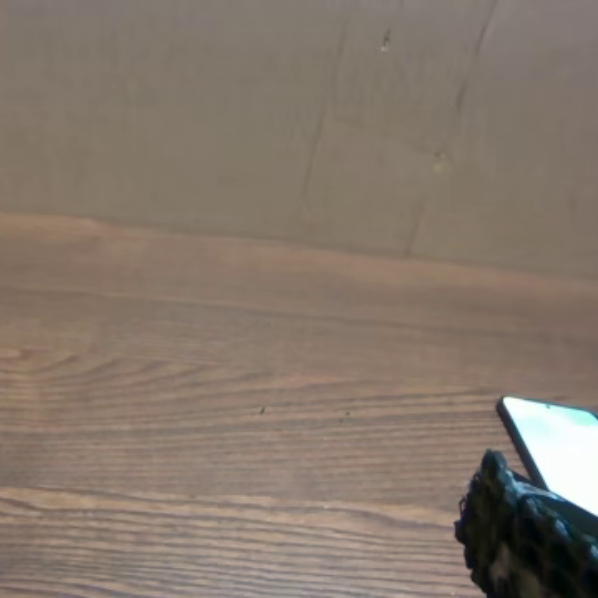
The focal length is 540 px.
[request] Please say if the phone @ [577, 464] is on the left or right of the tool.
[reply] Right
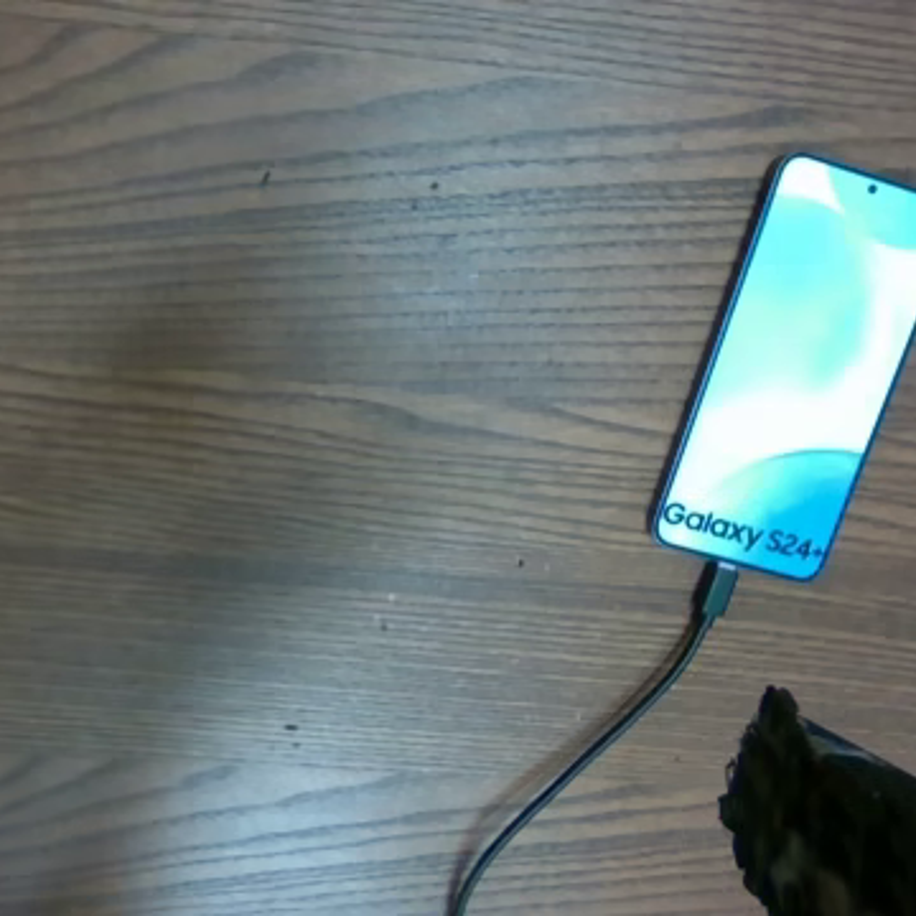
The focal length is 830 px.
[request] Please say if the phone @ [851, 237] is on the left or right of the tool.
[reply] Right
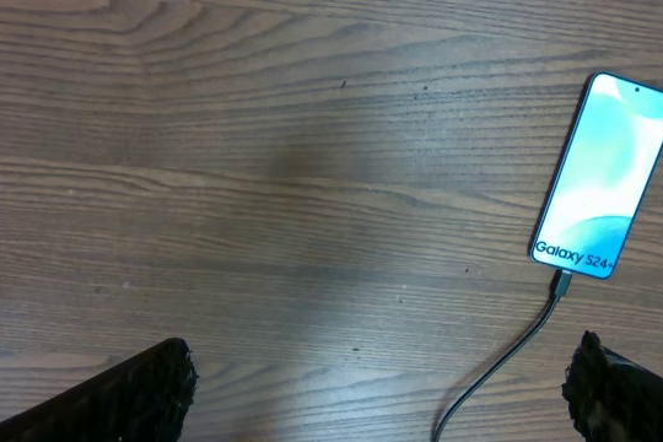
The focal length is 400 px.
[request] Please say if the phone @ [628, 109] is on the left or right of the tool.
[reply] Right
